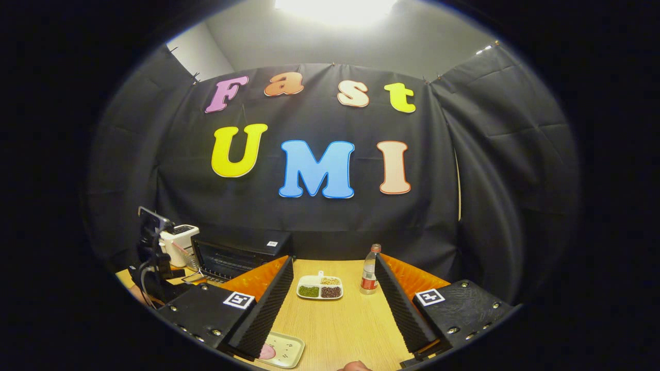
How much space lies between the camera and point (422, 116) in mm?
767

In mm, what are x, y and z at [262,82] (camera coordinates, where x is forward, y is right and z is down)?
(706, -402, -705)

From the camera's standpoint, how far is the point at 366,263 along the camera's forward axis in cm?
44.8

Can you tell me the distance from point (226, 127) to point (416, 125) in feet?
3.356

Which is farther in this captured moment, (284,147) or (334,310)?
(284,147)

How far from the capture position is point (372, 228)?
28.90 inches

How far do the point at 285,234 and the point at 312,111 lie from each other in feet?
2.118

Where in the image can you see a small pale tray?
[282, 351]

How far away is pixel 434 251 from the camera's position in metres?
0.718

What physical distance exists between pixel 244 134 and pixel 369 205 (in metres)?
0.721

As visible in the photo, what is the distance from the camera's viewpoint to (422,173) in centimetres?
75.0

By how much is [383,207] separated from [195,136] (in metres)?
1.115

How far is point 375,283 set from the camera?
431 mm

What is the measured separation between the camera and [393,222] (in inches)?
29.11

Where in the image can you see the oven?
(234,255)

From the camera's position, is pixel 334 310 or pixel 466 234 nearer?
pixel 334 310

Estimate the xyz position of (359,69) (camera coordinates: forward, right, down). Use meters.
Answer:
(0.761, 0.176, -0.847)

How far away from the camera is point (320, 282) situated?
503mm
